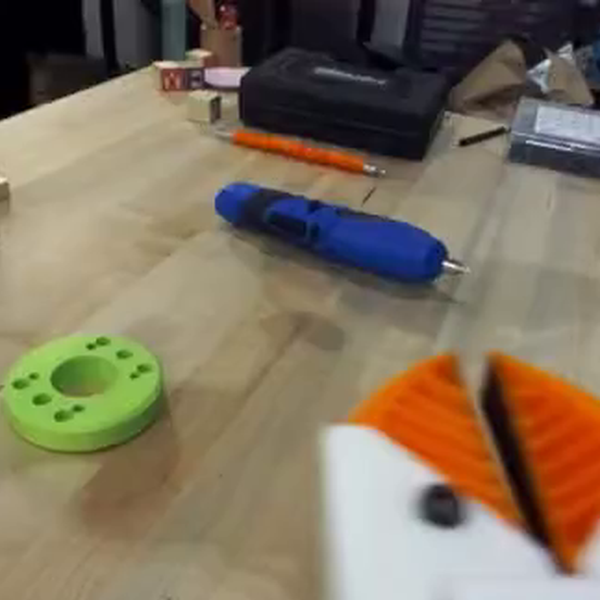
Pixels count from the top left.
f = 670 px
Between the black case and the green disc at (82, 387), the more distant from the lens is the black case.
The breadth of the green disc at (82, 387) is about 0.086 m.
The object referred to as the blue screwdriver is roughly 0.221 m long.
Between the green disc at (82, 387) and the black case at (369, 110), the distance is 0.495 m.
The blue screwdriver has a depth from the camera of 0.535 m.
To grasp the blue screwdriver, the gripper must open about 0.042 m.
